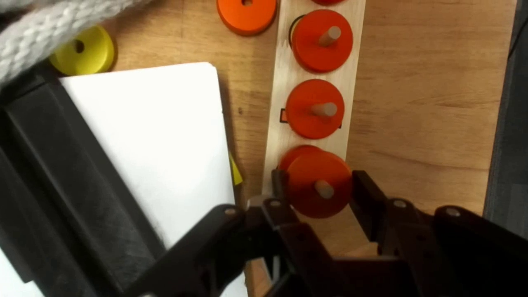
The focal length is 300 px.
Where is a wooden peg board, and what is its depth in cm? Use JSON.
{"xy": [290, 75], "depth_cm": 19.1}
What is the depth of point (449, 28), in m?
0.209
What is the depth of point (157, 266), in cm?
9.0
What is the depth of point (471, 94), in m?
0.216
